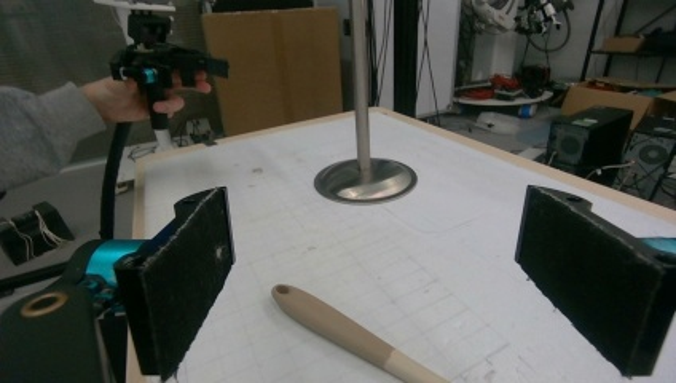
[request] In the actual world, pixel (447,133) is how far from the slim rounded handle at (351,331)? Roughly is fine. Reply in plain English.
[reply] roughly 49 cm
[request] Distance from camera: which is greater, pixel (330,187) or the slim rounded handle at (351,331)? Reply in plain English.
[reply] My answer is pixel (330,187).
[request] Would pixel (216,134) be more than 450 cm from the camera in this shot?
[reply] No.
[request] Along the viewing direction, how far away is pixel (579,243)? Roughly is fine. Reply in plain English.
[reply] Maybe 7 cm.
